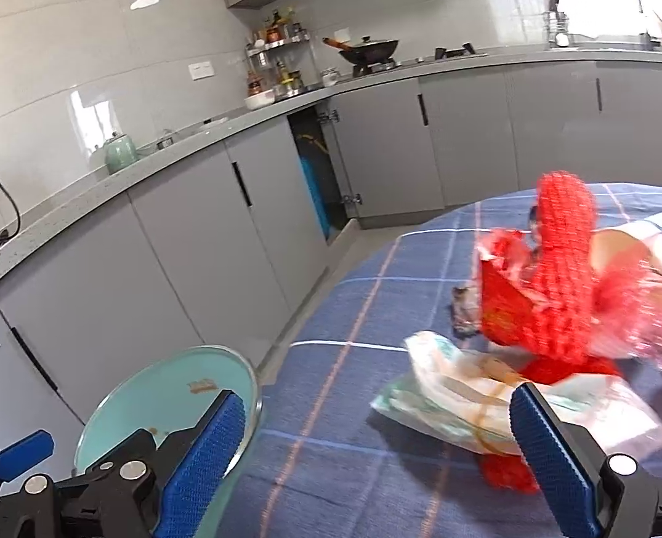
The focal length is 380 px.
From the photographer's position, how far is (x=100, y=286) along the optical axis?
0.698m

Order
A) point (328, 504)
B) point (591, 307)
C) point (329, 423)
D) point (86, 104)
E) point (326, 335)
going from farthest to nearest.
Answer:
1. point (86, 104)
2. point (326, 335)
3. point (329, 423)
4. point (328, 504)
5. point (591, 307)

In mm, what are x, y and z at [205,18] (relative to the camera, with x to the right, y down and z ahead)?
(-719, -1364, 1666)

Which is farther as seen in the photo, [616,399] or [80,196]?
[80,196]

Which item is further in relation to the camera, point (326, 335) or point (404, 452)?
point (326, 335)

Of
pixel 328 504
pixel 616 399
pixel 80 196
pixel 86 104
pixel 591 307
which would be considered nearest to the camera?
pixel 616 399

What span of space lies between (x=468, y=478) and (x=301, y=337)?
0.628 ft

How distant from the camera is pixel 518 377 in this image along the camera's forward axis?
6.37 inches

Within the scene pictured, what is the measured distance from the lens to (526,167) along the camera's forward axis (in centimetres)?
153.6

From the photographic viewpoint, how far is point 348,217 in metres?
2.025

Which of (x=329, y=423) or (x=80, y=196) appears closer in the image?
(x=329, y=423)

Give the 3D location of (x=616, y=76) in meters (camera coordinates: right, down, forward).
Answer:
(1.178, -0.861, 1.128)

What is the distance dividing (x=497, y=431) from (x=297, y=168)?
1.401 metres

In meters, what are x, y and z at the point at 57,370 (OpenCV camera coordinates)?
(-0.540, 0.185, 0.581)

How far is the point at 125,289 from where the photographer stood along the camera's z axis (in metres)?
0.757

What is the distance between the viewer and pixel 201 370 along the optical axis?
0.402 m

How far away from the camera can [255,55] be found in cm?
198.5

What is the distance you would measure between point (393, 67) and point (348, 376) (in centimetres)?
182.9

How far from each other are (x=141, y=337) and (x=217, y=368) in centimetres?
50.4

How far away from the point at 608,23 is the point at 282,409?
2419mm

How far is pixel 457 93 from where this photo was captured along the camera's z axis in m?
1.485

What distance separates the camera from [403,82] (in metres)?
1.542

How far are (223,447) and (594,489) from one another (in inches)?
3.62
